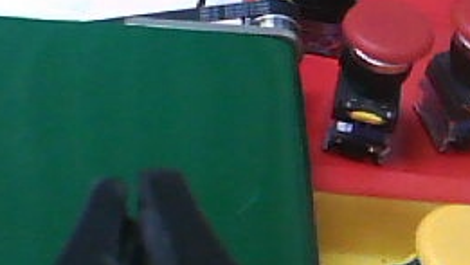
1. Which side should I shove the red button at pixel (388, 31) from, left or right, so it slides out of the frame across the more distant side edge? Format: JSON
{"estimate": "right"}
2. If the red button at pixel (388, 31) were pushed a little toward the left edge of the frame, would it get farther from the centre? Format: JSON
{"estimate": "no"}
